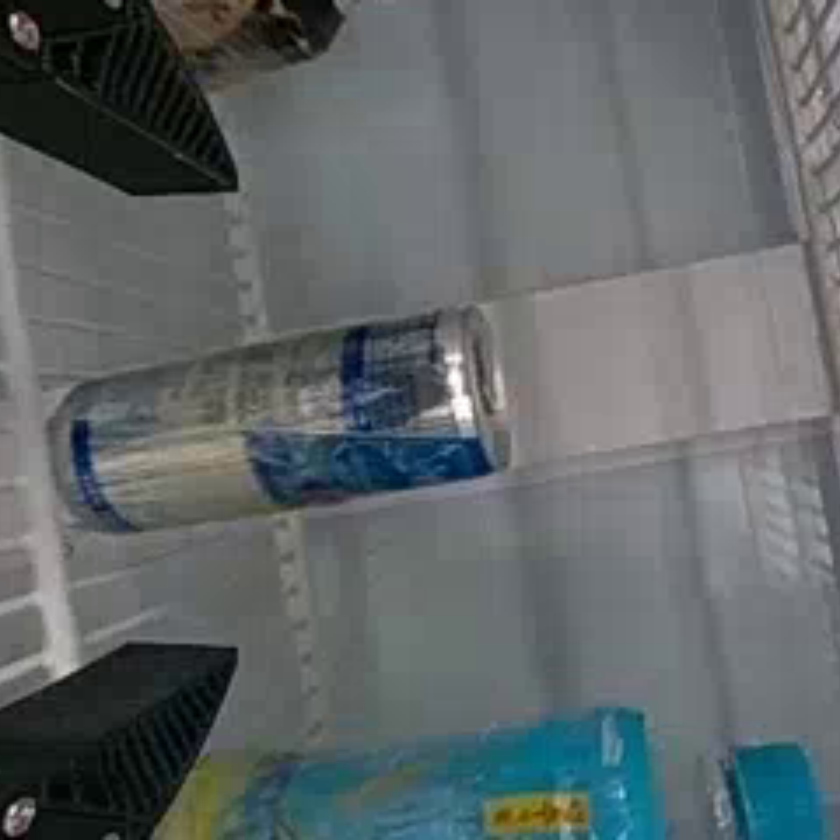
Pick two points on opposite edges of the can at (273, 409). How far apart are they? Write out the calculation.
True span ≈ 4.9 cm
Edge pixels: (262, 343), (291, 505)
Span in the image = sqrt((291 - 262)^2 + (505 - 343)^2) = 165 px
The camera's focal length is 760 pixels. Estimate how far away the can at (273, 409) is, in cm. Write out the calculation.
Depth = focal length * true span / span in the image = 760 * 4.9 / 165 = 22.6 cm
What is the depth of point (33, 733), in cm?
12.6
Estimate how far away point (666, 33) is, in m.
0.378
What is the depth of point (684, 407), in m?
0.363
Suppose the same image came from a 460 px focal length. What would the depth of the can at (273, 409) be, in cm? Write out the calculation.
Depth = focal length * true span / span in the image = 460 * 4.9 / 165 = 13.7 cm
